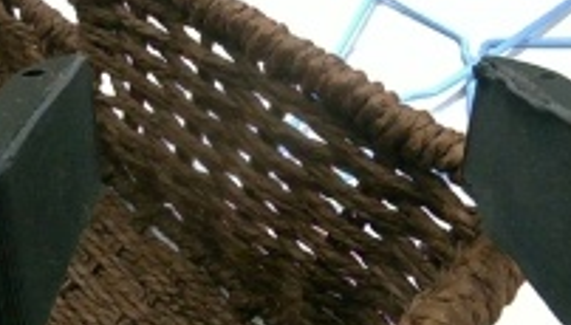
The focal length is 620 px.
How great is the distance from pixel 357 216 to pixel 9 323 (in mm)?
87

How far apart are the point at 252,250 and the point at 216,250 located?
29 mm

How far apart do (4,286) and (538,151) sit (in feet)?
0.250

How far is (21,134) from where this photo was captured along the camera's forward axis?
8.0 centimetres

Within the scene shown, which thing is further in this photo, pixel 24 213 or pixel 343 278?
pixel 343 278

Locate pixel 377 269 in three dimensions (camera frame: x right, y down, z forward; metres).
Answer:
(0.022, 0.026, 0.151)

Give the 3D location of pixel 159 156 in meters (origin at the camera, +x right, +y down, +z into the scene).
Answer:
(-0.041, -0.002, 0.196)

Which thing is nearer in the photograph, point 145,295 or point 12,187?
point 12,187

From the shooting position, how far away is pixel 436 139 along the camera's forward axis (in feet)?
0.391

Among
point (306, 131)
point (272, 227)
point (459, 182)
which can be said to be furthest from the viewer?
point (272, 227)

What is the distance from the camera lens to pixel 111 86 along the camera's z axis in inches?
7.94

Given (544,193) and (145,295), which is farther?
(145,295)

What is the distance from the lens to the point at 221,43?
0.154 m

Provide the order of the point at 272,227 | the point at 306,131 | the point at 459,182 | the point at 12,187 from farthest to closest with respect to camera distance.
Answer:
the point at 272,227, the point at 306,131, the point at 459,182, the point at 12,187

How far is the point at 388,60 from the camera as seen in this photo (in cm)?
30.9

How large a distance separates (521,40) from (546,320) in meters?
0.157

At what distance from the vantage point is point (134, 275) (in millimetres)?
220

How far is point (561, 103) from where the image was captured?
3.59 inches

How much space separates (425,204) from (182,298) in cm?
11.5

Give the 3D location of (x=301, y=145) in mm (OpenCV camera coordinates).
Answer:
(3, -4, 149)

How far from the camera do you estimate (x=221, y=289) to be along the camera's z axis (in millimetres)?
222

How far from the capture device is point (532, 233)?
0.093 m

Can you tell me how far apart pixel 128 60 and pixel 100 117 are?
0.111 feet
